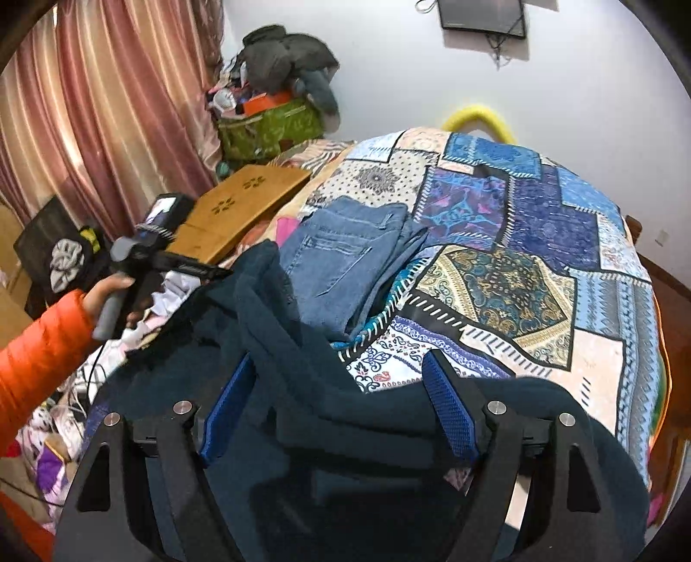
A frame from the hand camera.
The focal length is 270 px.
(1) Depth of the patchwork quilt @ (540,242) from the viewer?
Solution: 14.9 inches
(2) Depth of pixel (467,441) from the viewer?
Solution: 2.5 inches
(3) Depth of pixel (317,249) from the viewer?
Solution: 16.6 inches
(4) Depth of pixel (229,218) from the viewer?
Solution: 26.4 inches
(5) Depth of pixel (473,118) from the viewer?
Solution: 39.6 inches
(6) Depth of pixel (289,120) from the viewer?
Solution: 51.4 inches
